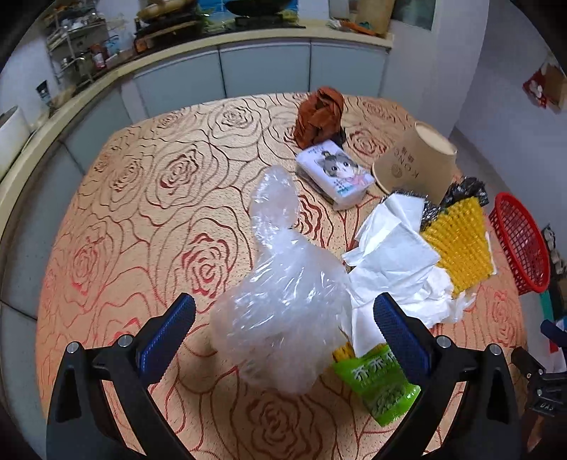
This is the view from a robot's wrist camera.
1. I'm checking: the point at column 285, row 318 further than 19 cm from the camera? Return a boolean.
False
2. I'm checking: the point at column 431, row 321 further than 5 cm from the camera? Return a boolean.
True
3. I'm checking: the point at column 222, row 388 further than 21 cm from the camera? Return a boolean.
False
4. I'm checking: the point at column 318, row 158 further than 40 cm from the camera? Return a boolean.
False
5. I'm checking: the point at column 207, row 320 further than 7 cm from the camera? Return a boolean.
True
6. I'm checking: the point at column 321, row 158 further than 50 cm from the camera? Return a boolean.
False
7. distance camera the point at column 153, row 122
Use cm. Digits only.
33.3
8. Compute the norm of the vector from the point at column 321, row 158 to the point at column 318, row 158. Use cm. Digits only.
0.4
